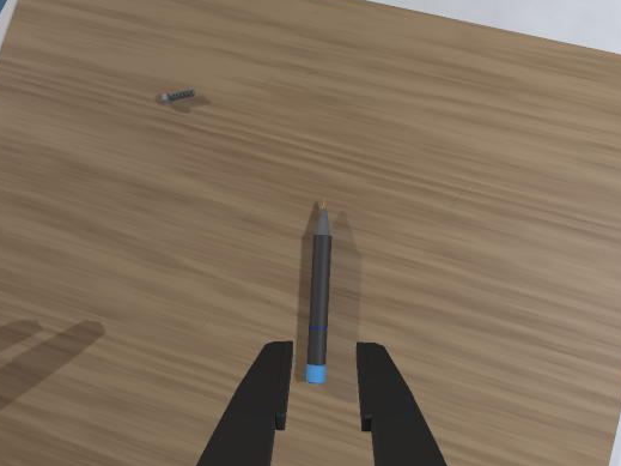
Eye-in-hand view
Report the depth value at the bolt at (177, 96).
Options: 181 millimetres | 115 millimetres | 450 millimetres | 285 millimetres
285 millimetres
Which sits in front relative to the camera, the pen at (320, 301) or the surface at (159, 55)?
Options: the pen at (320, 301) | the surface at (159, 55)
the pen at (320, 301)
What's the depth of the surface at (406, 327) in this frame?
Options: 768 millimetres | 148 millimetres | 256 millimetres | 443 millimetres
256 millimetres
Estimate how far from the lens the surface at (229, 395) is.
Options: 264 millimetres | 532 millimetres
264 millimetres
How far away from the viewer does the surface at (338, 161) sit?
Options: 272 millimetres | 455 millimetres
272 millimetres
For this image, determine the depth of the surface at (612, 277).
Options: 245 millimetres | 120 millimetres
245 millimetres
